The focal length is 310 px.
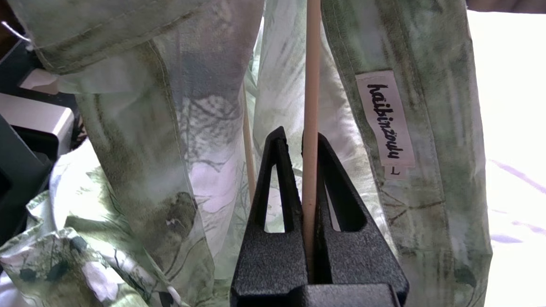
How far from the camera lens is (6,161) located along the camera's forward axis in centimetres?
36.0

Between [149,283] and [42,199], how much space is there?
0.24 meters

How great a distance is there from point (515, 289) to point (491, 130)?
0.847 ft

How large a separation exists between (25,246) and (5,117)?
0.872 feet

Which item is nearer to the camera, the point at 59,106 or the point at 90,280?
the point at 90,280

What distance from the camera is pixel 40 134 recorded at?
0.47m

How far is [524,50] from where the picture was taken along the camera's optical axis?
619 mm

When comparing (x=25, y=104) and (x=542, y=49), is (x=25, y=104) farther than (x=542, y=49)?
No

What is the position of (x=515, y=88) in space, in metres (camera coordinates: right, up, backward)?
(0.450, 0.121, -0.556)

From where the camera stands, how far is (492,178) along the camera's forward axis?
1.444ft

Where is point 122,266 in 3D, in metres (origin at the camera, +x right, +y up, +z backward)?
(-0.165, -0.124, -0.333)

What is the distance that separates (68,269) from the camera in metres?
0.33

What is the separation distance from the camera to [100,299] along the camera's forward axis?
30.7 cm

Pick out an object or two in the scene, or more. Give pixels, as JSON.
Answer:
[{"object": "size label", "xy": [385, 120]}]

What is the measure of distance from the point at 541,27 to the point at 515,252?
1.881 feet

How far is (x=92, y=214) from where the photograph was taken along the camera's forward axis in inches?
14.03

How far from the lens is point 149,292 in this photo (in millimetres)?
323

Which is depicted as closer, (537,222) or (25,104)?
(537,222)
